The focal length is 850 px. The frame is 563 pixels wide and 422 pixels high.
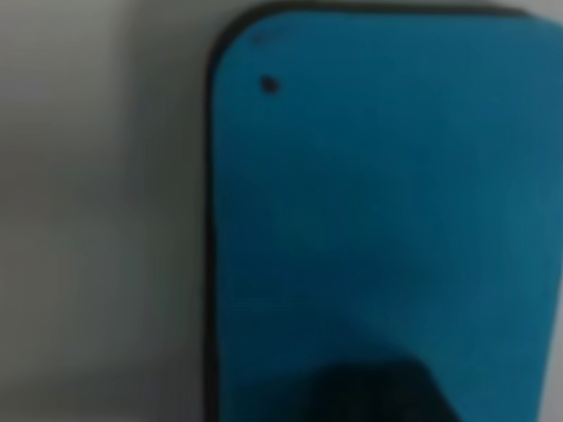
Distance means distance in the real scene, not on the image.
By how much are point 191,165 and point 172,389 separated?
0.112 ft

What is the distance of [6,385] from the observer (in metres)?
0.123

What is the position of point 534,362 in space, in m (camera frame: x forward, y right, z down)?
(0.121, 0.036, 0.022)

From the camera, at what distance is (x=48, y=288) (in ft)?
0.391

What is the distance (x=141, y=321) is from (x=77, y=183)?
0.022 metres

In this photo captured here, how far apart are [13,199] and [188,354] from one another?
0.109 ft

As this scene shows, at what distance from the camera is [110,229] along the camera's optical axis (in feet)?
0.385

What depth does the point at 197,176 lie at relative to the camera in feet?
0.388

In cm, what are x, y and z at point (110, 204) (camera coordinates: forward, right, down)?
(11.6, -2.3, -0.1)

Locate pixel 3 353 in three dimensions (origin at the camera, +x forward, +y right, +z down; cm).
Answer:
(12.1, -3.9, 2.0)

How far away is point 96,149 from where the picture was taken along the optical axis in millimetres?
113

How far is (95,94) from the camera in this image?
111mm

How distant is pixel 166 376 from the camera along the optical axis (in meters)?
0.126

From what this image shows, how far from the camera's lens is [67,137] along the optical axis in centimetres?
11.2

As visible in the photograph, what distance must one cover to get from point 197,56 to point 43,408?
55mm

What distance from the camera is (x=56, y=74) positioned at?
11.0 centimetres

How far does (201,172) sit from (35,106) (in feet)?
0.076
